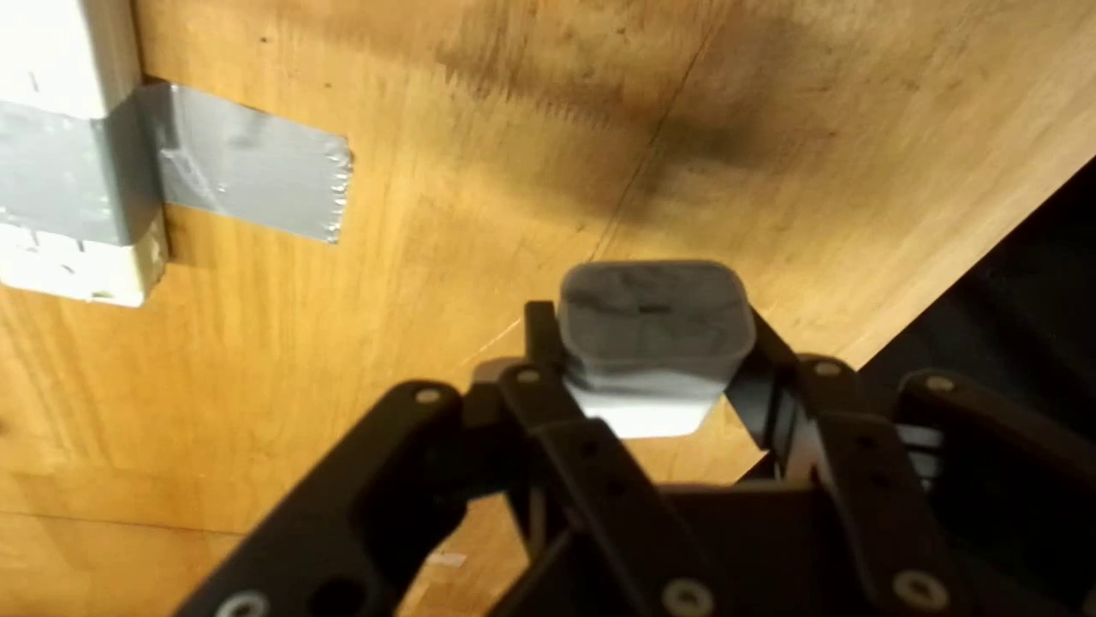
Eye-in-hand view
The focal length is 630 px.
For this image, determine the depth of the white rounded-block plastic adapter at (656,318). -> approximately 13.8 cm
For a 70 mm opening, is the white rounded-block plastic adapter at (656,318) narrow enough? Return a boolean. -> true
